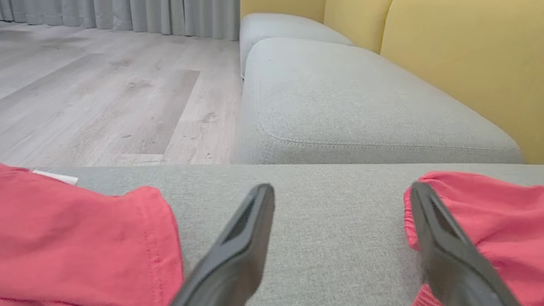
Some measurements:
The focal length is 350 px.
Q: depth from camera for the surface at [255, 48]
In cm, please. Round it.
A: ~139 centimetres
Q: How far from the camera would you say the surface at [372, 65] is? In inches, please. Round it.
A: ~42 inches
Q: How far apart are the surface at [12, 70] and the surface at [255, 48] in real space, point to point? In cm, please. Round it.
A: ~139 centimetres
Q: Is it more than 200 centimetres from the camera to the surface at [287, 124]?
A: no
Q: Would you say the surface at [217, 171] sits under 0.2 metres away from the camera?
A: no
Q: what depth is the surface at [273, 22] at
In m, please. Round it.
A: ~2.07 metres
